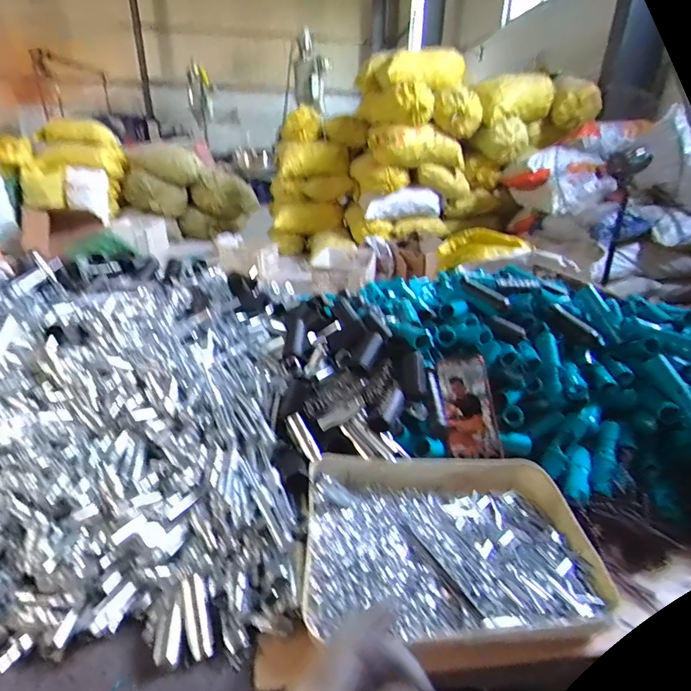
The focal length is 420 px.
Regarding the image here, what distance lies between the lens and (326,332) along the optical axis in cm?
65.8

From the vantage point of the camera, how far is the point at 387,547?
0.487 metres

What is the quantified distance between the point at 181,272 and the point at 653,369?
85.3cm

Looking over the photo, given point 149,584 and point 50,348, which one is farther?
point 50,348

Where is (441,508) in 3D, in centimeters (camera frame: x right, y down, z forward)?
(12.9, 22.0, 57.2)

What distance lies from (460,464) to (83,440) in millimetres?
498

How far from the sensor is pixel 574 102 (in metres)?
2.263

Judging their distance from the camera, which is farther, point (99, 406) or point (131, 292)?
point (131, 292)

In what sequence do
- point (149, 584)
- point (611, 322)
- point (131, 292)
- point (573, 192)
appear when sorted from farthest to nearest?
point (573, 192) > point (131, 292) > point (611, 322) > point (149, 584)

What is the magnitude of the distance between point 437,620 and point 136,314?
63.4cm

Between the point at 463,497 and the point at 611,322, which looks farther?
the point at 611,322

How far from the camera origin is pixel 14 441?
0.498m

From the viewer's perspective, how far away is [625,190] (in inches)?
72.25

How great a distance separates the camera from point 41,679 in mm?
394

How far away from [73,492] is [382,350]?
0.428 m

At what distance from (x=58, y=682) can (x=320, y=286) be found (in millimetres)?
2508

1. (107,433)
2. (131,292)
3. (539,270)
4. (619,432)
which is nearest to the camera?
(107,433)

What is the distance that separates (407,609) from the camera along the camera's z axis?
420 mm

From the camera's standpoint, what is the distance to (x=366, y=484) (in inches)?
22.65

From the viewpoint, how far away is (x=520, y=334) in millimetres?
721

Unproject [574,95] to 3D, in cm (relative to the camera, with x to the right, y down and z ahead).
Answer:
(122.7, -134.0, 227.1)

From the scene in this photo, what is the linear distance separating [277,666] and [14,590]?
29.2cm

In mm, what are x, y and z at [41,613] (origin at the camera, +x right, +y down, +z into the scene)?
(-304, 268, 424)
